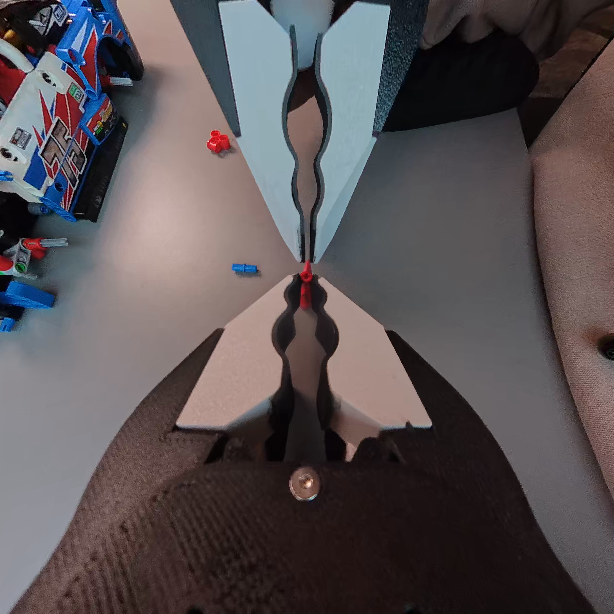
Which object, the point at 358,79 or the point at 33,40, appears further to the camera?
the point at 33,40

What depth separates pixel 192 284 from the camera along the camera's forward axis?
16.8 cm

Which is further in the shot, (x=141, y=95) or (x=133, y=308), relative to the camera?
(x=141, y=95)

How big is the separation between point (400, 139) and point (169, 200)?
0.190 metres

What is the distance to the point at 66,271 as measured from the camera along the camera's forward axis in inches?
6.65

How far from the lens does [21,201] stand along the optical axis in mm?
169

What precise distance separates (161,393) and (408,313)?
141 millimetres

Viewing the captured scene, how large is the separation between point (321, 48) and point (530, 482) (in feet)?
0.730

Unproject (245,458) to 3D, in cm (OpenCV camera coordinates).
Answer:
(-1.4, 3.4, 5.7)

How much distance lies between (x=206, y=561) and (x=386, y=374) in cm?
5.9

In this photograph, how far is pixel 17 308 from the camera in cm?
15.6

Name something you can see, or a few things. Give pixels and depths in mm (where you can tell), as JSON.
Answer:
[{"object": "table", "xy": [432, 232], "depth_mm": 184}, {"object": "red pin", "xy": [305, 289]}]

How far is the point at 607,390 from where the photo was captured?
135 millimetres

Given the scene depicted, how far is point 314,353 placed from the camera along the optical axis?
0.507ft

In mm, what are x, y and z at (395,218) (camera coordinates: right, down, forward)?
(64, -64, 188)

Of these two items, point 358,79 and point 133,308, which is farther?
point 133,308

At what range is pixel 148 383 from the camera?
0.483 feet

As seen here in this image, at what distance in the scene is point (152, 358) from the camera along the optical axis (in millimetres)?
152
